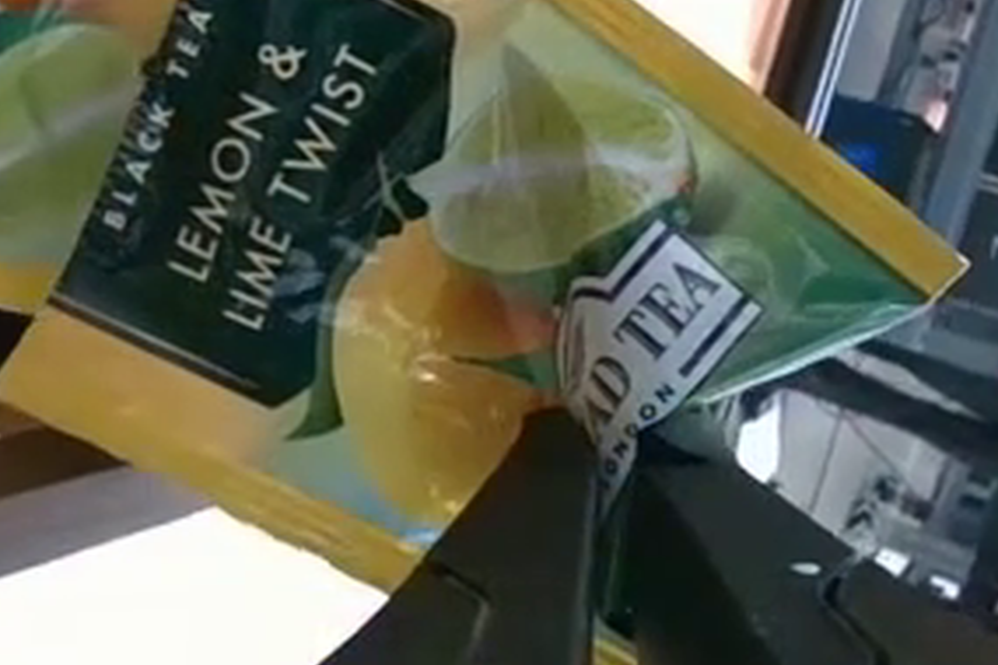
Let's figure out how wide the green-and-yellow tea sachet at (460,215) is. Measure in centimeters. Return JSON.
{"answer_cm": 6.0}
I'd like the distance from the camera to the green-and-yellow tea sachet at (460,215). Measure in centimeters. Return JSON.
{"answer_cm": 10.2}
